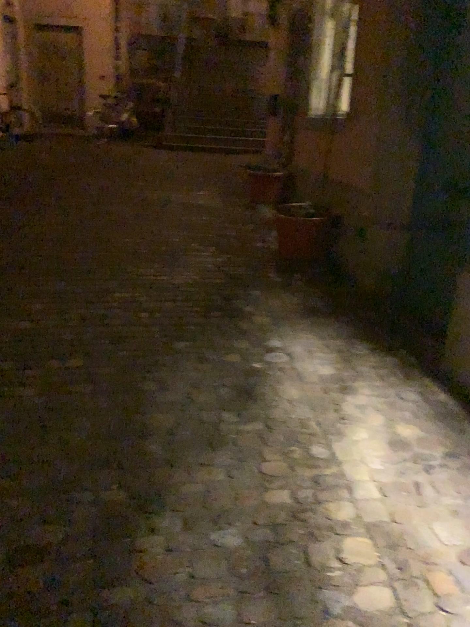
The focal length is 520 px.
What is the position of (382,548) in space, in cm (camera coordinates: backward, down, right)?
(-162, 75, 46)

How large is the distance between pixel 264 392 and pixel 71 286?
70.2 inches

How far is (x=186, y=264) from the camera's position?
4078 mm

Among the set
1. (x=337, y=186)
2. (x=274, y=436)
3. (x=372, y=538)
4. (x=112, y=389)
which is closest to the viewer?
(x=372, y=538)

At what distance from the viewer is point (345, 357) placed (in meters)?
2.76

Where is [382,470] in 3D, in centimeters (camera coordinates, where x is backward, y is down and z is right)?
(-194, 61, 55)

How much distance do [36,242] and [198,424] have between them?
2906 millimetres

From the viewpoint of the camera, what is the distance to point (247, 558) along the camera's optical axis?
1.57 metres

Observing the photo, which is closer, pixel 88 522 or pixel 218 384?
pixel 88 522

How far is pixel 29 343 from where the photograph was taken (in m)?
2.80

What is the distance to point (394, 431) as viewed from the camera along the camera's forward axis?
2168mm

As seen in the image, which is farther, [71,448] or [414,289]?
[414,289]

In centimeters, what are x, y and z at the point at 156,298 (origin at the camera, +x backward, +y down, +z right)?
(-343, -5, -51)

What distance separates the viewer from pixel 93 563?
155 centimetres

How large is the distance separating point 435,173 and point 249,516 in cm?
239

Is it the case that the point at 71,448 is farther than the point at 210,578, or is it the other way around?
the point at 71,448

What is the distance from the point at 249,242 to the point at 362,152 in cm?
133

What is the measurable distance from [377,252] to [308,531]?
2.31m

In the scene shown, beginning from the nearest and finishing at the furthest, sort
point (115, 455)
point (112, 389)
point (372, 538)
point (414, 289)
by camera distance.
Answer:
point (372, 538) → point (115, 455) → point (112, 389) → point (414, 289)

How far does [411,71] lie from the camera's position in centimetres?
324

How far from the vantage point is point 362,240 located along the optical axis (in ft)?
12.0

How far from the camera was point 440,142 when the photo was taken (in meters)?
2.98

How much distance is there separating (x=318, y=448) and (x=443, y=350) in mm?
1154
